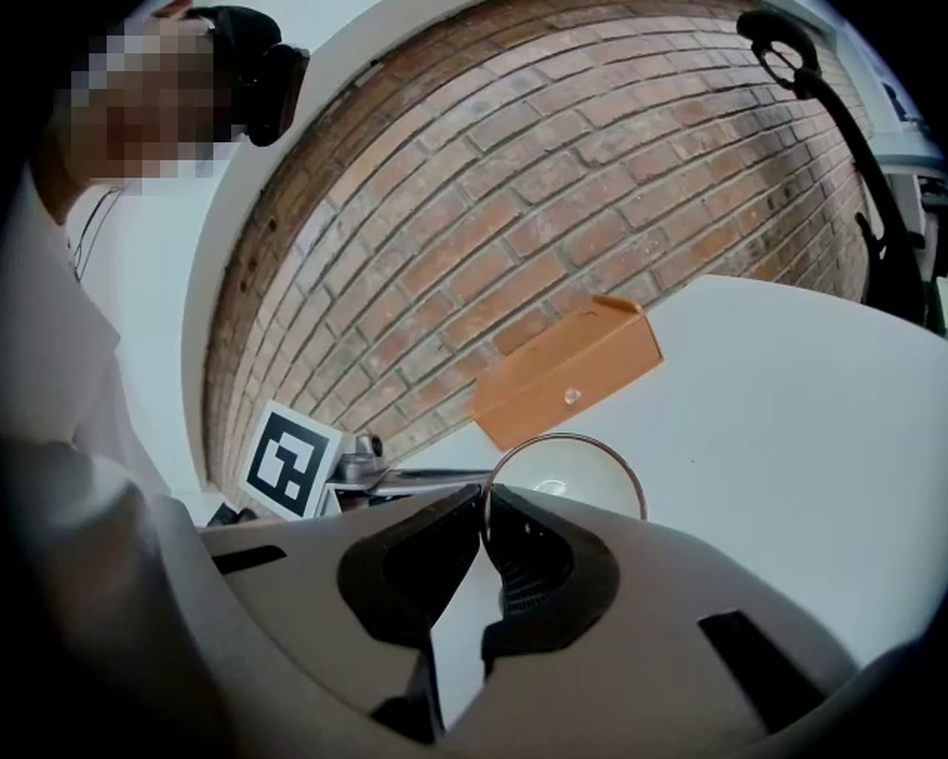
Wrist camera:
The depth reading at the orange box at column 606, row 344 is 22.9 cm.
